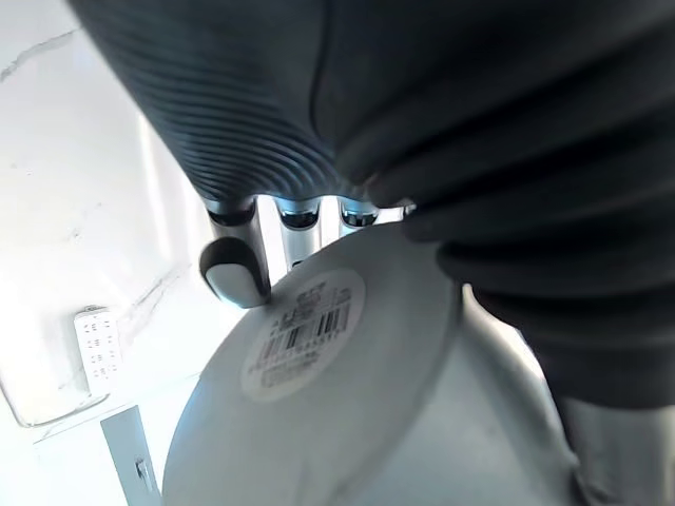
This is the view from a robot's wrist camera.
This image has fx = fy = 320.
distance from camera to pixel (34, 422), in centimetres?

64.9

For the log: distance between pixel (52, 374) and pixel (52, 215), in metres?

0.353

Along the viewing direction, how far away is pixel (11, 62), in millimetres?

456

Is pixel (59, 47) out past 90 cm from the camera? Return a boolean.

false

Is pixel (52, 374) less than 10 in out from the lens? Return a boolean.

false

